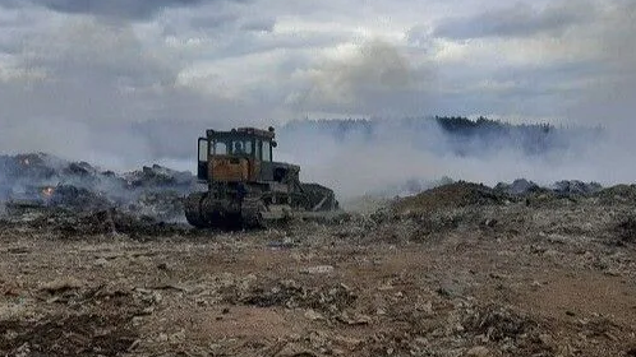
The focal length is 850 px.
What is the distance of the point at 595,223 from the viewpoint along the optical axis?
18.6m

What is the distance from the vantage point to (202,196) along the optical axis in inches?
863

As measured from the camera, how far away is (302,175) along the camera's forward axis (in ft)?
148

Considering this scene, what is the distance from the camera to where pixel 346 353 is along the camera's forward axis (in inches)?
302

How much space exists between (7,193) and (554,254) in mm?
29842

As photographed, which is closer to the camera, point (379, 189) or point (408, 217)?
point (408, 217)

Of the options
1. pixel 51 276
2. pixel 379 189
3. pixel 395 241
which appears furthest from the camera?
pixel 379 189

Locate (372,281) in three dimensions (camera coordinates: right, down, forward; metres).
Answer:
(0.71, 1.34, 11.00)

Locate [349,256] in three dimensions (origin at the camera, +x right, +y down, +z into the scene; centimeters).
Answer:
(51, 128, 1375)

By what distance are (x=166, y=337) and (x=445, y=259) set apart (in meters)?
6.25

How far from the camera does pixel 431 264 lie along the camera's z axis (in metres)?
12.5

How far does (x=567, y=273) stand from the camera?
11919 mm

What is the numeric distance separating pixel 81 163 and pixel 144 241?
35.7 m

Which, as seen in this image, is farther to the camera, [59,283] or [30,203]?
[30,203]

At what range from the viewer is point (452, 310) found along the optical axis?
30.2ft

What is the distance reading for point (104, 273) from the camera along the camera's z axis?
1204 centimetres

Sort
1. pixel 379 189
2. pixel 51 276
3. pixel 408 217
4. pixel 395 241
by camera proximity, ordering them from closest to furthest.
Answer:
pixel 51 276 < pixel 395 241 < pixel 408 217 < pixel 379 189

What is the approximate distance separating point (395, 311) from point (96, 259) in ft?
21.1

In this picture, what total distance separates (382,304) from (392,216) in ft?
46.8

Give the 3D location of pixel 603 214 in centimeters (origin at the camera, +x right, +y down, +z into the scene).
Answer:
(673, 86, 1979)

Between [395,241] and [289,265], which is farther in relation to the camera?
[395,241]

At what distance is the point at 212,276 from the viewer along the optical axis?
1132 cm

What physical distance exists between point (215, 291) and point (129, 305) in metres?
1.12
